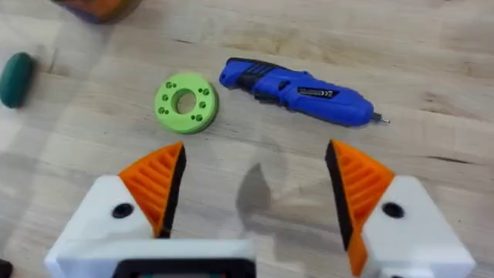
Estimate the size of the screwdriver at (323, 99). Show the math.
True span ≈ 21.9 cm
Opposite edges: (223, 68), (381, 117)
Span in the image = √((381 − 223)² + (117 − 68)²) = 165 px
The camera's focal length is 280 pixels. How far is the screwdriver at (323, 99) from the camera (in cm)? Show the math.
Distance from the camera = focal length × true span ÷ span in the image = 280 × 21.9 ÷ 165 = 37.2 cm
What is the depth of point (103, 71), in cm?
45.1
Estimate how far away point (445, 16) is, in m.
0.393
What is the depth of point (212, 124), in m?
0.410
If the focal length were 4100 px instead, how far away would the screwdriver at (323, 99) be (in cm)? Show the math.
Distance from the camera = focal length × true span ÷ span in the image = 4100 × 21.9 ÷ 165 = 544.2 cm
